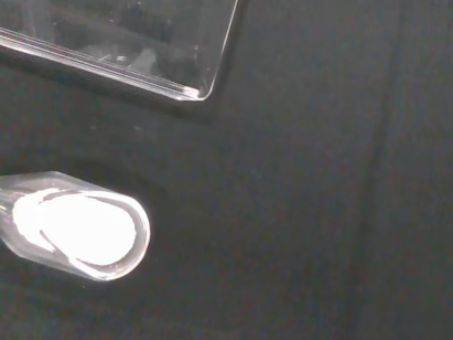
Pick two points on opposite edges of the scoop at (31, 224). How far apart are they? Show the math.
Actual size ~ 3.5 cm
Edges: (21, 256), (49, 172)
Size in pixels = sqrt((49 - 21)**2 + (256 - 172)**2) = 89 px
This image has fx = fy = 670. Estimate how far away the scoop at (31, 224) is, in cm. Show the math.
Distance from the camera = focal length * actual size / size in pixels = 670 * 3.5 / 89 = 26.3 cm
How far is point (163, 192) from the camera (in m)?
0.300
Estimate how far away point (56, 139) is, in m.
0.292
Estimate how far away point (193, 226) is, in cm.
29.9
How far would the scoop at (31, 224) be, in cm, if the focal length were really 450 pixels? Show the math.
Distance from the camera = focal length * actual size / size in pixels = 450 * 3.5 / 89 = 17.7 cm
